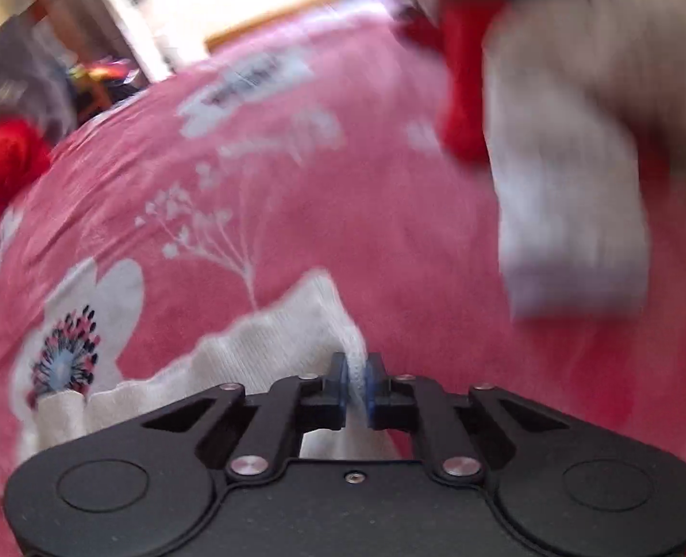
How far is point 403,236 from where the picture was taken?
0.212 metres

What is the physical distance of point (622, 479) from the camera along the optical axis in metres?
0.043

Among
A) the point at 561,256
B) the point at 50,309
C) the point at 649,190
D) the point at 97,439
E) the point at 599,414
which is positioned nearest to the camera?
the point at 97,439

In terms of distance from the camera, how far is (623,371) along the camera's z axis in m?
0.134

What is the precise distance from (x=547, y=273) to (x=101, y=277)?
33.8cm

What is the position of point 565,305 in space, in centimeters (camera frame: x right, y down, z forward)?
(10.9, 1.4, 15.1)

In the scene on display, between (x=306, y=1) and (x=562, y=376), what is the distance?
3.145 meters

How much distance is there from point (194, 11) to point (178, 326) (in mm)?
3028

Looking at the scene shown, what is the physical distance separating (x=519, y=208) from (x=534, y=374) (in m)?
0.089

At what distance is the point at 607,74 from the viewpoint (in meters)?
0.150

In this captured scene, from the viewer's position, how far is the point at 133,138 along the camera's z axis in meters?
0.431

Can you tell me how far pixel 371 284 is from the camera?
19.9cm

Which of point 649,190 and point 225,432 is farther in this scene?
point 649,190

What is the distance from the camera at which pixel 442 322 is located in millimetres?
176

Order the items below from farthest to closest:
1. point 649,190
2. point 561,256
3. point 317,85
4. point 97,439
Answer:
point 317,85
point 649,190
point 561,256
point 97,439

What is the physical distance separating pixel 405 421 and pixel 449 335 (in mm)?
85

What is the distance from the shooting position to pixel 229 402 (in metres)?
0.081

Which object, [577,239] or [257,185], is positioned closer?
[577,239]

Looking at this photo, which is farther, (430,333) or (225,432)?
(430,333)

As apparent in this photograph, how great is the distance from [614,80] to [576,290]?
142 mm

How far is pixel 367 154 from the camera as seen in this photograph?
0.265 meters

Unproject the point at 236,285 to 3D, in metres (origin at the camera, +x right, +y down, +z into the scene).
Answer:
(-0.068, 0.004, 0.222)

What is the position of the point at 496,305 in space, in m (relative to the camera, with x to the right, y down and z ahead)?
(0.079, 0.014, 0.173)
